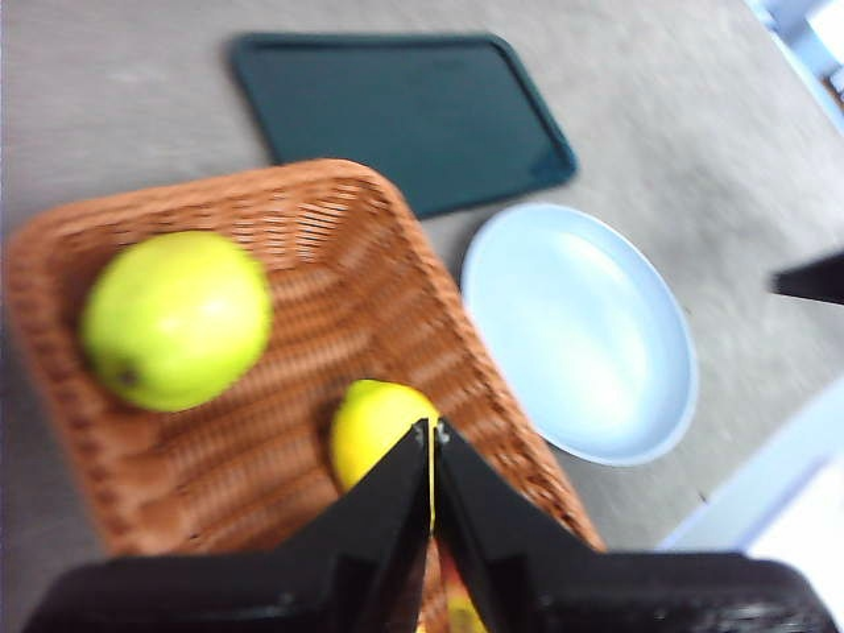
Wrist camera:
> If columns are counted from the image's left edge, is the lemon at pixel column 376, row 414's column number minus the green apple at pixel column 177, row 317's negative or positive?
positive
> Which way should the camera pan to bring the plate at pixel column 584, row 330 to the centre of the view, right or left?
right
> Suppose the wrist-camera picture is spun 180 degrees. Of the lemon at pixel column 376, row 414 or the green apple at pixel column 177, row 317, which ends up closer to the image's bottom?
the green apple
